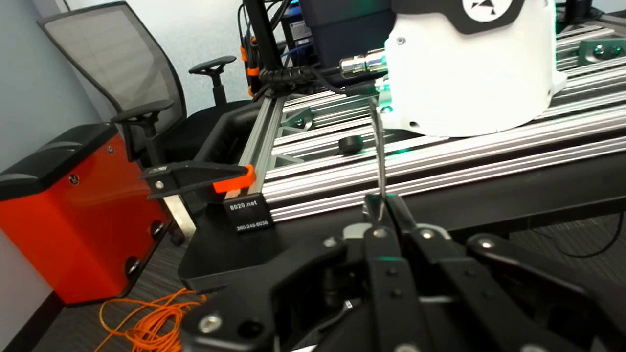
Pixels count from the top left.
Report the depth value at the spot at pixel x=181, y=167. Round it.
34 centimeters
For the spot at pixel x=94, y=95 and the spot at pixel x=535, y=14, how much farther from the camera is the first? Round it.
192 centimeters
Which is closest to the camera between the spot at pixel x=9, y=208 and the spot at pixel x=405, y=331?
the spot at pixel x=405, y=331
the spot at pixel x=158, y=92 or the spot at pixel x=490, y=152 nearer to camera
the spot at pixel x=490, y=152
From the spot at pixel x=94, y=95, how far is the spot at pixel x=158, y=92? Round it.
82 centimeters
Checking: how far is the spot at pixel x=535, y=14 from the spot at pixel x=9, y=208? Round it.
183 centimeters
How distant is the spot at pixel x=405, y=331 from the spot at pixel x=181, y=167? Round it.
30 centimeters
